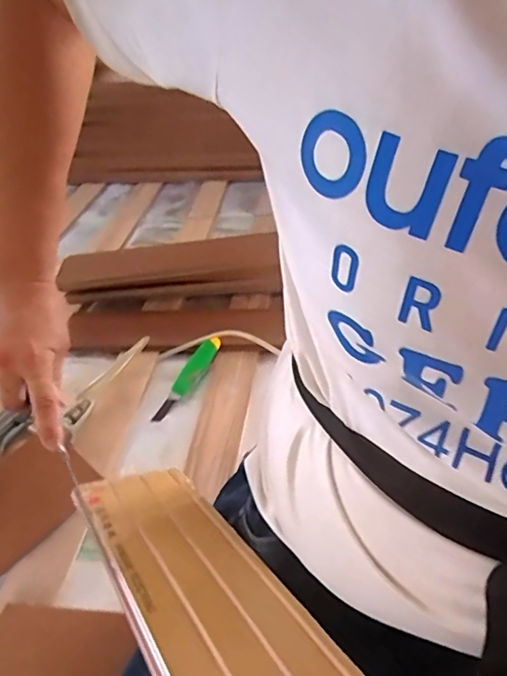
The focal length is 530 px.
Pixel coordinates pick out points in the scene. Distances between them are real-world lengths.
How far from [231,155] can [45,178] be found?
1.59m

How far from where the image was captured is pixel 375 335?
0.22m

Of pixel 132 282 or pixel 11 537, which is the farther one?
pixel 132 282

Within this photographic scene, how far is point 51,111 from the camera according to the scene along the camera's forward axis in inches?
16.19

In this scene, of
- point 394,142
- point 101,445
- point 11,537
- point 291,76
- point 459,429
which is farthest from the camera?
point 101,445

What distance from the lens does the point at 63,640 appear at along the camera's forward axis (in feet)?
2.06

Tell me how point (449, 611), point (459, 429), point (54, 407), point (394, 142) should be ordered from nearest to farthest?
point (394, 142) < point (459, 429) < point (449, 611) < point (54, 407)

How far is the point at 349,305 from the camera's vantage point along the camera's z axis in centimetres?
22.1

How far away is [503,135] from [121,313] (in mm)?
1100

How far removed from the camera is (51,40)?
0.38 metres

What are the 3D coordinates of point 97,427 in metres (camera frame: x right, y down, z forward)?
(-0.273, 0.157, 0.926)

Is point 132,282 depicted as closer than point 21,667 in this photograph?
No

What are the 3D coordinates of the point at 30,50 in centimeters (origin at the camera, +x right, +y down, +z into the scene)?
(-15.4, -19.8, 37.3)

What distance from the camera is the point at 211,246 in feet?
4.22

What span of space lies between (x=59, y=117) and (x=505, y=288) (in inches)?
14.56

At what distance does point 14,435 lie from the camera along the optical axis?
2.966 feet

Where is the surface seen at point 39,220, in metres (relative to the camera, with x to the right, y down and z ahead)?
(-0.183, -0.100, 0.456)

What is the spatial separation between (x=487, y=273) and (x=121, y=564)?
1.126ft

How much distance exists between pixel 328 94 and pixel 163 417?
79.7 cm

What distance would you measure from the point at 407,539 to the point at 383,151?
0.20 meters

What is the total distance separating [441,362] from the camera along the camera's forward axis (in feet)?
0.69

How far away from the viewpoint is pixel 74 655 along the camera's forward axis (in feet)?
2.00

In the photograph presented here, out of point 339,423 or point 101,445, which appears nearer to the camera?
point 339,423
